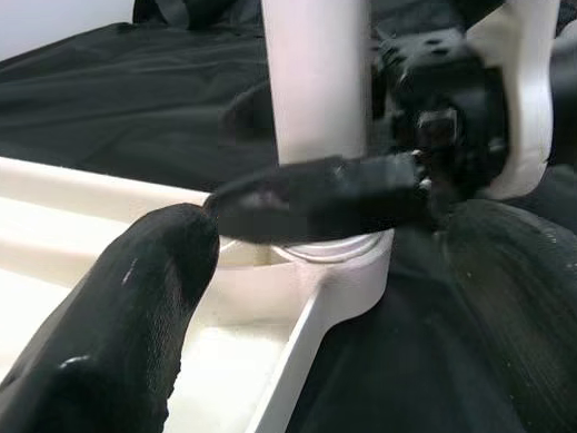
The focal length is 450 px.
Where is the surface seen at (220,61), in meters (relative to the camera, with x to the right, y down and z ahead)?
(-0.070, -0.159, 0.456)

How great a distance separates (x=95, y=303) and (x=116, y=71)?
43.0cm

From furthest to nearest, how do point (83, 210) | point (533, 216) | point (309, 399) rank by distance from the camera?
1. point (83, 210)
2. point (309, 399)
3. point (533, 216)

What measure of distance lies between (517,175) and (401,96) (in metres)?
0.04

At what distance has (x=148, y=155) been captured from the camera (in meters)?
0.31

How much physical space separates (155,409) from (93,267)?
0.02 metres

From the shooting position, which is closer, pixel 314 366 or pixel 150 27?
pixel 314 366

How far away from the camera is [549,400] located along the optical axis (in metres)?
0.07

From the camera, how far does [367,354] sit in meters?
0.19

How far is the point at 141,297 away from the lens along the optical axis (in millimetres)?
65

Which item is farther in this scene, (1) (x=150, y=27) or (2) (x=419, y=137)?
(1) (x=150, y=27)

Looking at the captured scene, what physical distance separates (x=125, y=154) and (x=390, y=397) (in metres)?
0.24

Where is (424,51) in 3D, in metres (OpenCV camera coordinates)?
(0.043, -0.052, 0.139)

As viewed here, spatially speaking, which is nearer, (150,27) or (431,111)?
(431,111)

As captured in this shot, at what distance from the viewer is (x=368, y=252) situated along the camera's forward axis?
0.17 metres

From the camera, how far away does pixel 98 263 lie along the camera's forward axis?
7.3 centimetres

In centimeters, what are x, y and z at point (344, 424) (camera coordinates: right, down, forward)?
(2.0, 7.5, 16.6)

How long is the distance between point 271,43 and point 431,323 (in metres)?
0.13

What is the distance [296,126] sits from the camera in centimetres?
14.5

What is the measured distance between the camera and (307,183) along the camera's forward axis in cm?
12.2

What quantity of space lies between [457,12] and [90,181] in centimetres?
17.4

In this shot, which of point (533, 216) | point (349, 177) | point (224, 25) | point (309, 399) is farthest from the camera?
point (224, 25)

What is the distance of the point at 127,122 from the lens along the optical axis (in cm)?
35.1
